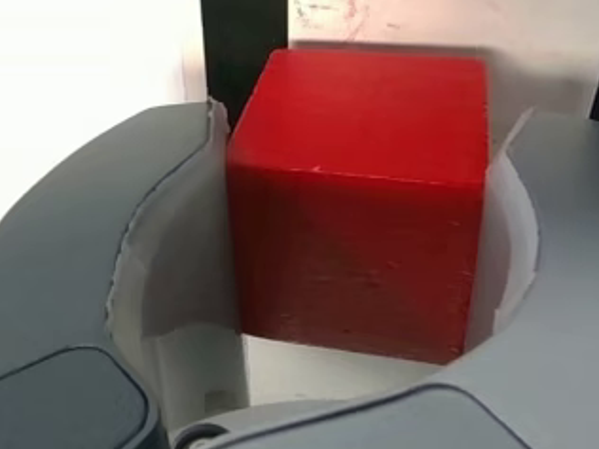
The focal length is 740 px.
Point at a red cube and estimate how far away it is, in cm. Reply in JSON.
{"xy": [359, 148], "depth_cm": 11.3}
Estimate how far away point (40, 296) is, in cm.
8.2
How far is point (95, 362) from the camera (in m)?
0.073
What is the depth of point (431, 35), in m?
0.144
